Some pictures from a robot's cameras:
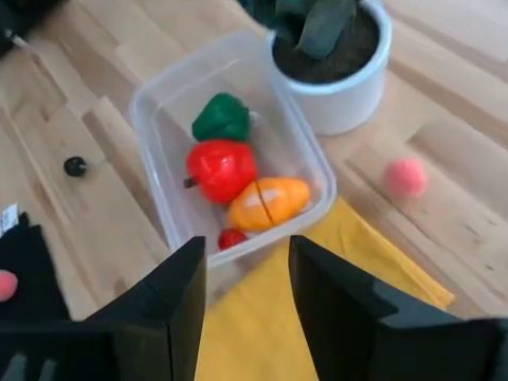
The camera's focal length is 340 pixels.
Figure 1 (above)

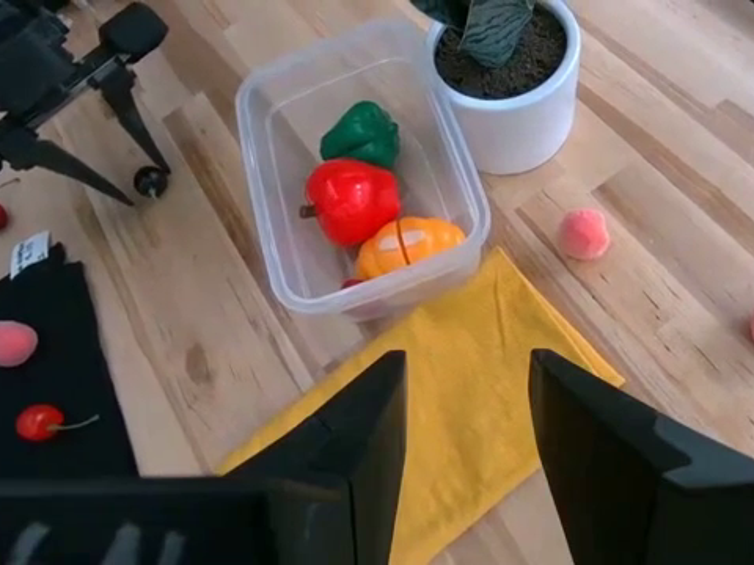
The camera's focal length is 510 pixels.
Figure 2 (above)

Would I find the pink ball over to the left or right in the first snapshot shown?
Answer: right
